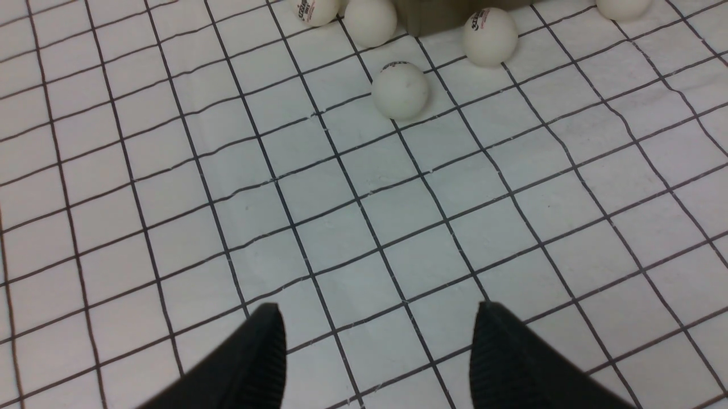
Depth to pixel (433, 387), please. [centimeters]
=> 30.1
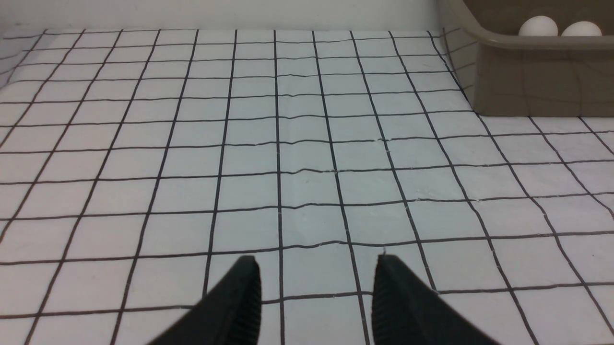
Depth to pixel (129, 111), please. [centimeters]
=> 41.7
